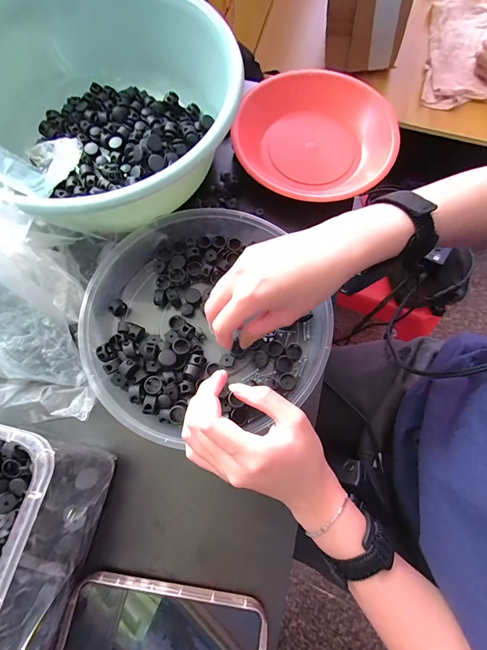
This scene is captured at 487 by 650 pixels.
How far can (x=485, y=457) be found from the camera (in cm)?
22.1

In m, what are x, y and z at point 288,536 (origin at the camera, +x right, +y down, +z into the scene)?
(0.041, 0.195, 0.266)

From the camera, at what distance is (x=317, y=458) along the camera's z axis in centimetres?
23.8

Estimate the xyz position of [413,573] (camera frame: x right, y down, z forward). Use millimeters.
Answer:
(151, 220, 251)

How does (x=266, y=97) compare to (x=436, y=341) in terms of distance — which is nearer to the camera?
(x=266, y=97)

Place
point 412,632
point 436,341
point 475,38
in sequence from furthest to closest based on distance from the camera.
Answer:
point 475,38 > point 436,341 > point 412,632

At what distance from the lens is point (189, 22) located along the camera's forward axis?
14.32 inches

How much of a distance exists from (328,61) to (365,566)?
3.262ft

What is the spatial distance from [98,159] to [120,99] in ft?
0.304

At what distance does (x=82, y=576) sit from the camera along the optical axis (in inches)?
9.57

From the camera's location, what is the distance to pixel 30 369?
0.917 feet

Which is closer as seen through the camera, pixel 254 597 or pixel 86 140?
pixel 254 597

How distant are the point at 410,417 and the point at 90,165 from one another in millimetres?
486

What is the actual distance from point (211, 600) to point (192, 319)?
251mm

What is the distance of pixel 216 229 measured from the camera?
37.8cm

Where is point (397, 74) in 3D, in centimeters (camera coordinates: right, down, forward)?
(37.1, -59.6, 76.9)

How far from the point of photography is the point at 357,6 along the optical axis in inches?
24.14

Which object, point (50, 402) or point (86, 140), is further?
point (86, 140)

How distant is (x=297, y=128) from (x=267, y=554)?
1.596 feet

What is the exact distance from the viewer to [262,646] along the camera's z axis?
22.7 centimetres

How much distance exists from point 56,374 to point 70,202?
151 mm

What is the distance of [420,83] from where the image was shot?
79.8cm

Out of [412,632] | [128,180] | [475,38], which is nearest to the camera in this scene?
[412,632]
